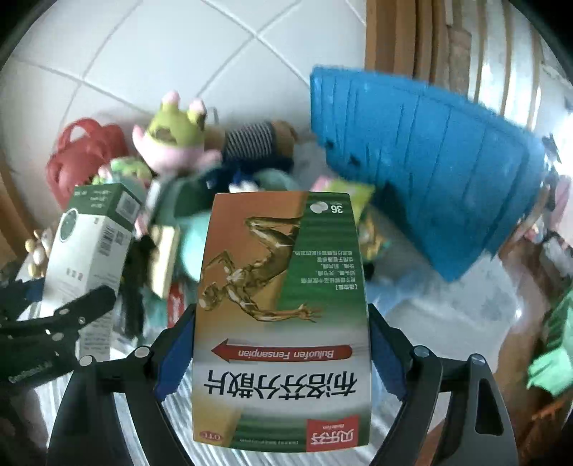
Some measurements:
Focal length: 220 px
The orange-and-green ibuprofen box at (279, 323) lies at roughly 4 in from the camera.
The blue plastic crate at (430, 179) lies at roughly 11 in from the camera.
The point at (97, 272) lies at roughly 4 in from the camera.
The point at (263, 86) lies at roughly 25 in from the camera.
